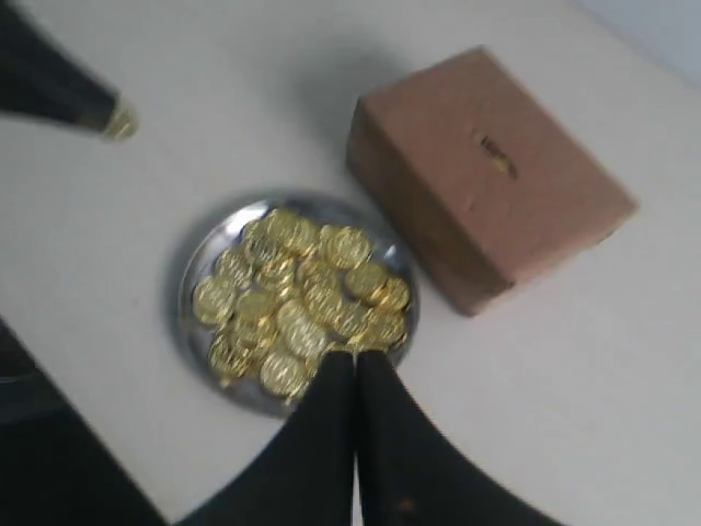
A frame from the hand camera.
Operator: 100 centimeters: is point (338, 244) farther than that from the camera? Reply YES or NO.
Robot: NO
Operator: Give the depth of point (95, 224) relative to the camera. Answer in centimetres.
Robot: 50.0 centimeters
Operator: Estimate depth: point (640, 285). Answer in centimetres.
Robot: 51.8 centimeters
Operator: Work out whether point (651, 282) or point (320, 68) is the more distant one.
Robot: point (320, 68)
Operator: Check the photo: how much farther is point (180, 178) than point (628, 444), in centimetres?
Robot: 7.7 centimeters
